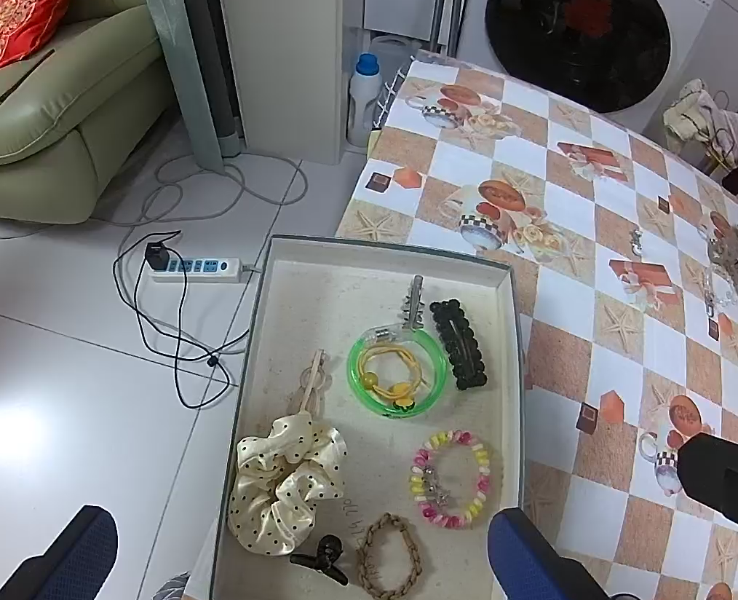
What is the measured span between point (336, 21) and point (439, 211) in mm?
646

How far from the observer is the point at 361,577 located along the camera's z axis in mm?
266

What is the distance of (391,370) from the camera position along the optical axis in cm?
34.9

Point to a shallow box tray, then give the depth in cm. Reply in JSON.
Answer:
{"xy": [512, 394], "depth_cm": 33.4}

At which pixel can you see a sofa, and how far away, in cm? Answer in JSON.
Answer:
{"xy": [28, 103], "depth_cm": 60.5}

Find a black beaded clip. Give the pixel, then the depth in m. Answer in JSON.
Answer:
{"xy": [459, 344], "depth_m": 0.361}

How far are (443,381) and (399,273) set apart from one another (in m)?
0.11

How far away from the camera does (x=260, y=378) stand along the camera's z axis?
335 millimetres

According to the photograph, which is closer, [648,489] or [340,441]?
[340,441]

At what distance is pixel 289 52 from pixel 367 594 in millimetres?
1029

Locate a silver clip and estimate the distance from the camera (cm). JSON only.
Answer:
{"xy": [414, 303], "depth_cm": 36.4}

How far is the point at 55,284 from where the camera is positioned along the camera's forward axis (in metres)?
0.97

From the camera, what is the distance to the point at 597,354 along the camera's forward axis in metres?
0.39

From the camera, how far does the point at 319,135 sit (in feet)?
3.71

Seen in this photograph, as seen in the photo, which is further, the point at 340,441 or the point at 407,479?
the point at 407,479

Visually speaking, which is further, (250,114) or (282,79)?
(250,114)

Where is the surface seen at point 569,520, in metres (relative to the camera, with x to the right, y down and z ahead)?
(0.171, 0.169, 0.310)

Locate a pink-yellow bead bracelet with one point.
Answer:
(452,479)

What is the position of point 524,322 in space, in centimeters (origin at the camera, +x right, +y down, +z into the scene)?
(14.2, 1.6, 39.2)

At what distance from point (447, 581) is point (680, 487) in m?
0.26

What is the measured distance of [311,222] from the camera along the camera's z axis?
1.12 meters

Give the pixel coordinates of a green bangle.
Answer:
(397, 373)

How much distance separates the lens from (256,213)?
1.11 meters
